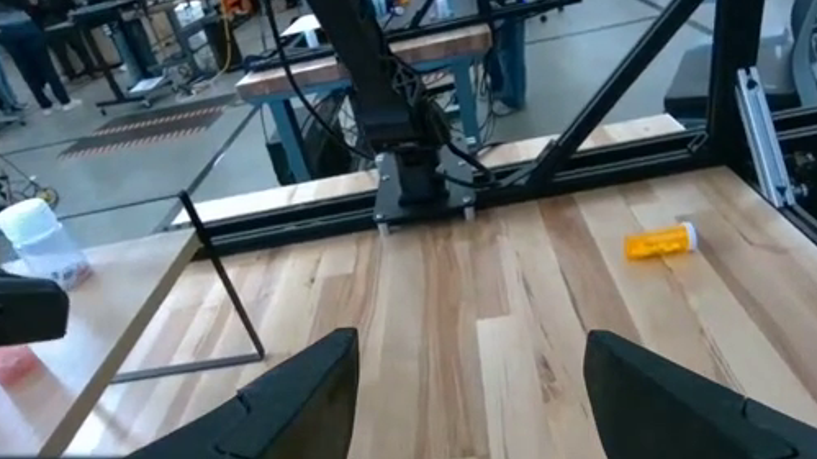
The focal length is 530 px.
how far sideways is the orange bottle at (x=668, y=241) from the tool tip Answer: Right by 21.0 cm
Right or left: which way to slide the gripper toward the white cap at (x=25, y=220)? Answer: Left
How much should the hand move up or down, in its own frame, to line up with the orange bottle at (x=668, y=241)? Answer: Down by 9.6 cm
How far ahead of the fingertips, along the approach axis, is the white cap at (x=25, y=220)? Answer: 25.0 cm
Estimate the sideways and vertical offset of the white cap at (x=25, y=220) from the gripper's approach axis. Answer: Left by 29.1 cm and down by 3.9 cm
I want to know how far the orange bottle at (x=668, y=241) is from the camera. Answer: 50.1 cm
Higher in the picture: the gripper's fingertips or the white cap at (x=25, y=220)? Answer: The white cap at (x=25, y=220)
